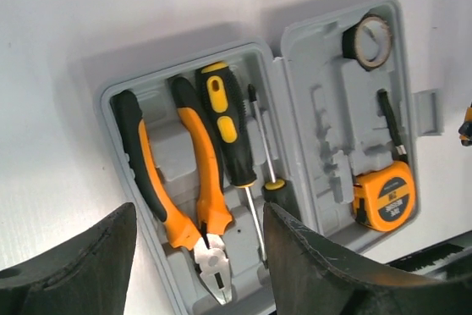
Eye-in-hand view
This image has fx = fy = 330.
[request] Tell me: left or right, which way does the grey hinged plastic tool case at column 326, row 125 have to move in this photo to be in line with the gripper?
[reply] left
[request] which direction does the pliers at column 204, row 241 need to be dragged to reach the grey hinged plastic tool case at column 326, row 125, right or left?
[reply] right
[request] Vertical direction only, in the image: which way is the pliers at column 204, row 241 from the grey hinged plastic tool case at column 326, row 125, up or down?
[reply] down
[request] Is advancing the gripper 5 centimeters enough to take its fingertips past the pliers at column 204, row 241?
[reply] yes
